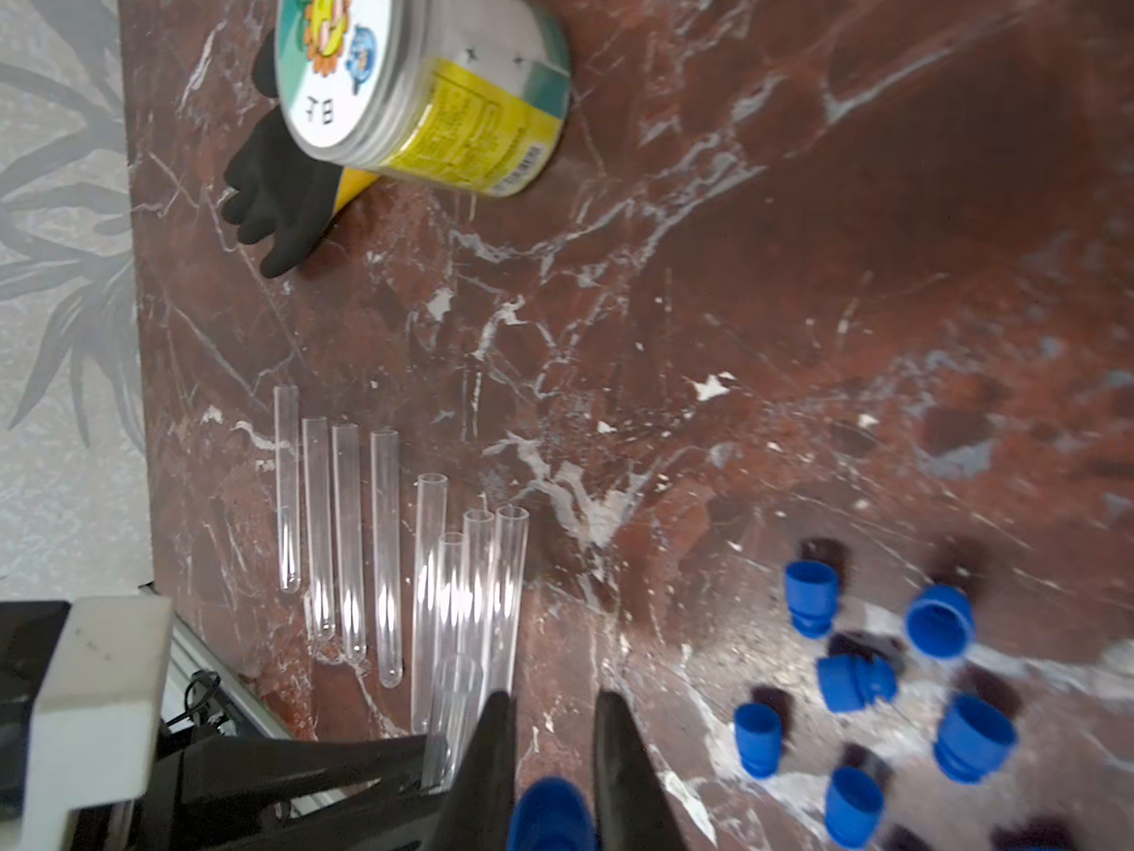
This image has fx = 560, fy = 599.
The longest visible dimension of the blue stopper seen at 977,736 is 0.9 in.
The z-distance from the camera to the blue stopper seen at 977,736 is 5.9 in.
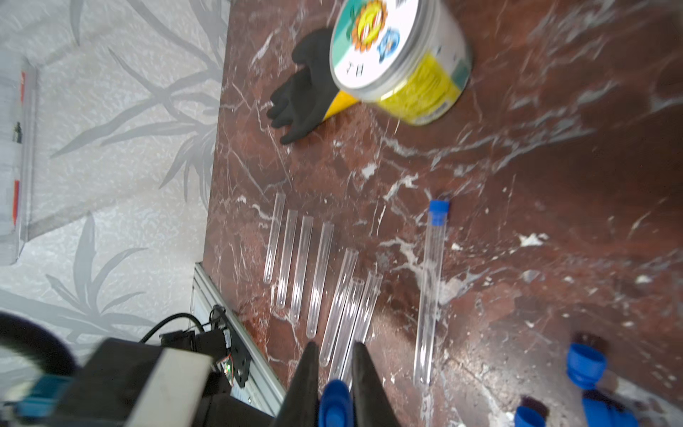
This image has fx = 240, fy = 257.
The z-distance from the camera to the can seen at 399,51 is 5.9 in.
